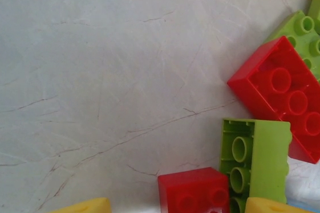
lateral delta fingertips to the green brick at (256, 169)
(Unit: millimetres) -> Right 36mm
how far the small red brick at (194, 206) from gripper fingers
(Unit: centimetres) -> About 1.5cm
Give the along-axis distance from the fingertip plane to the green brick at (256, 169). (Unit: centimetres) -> About 1.4cm
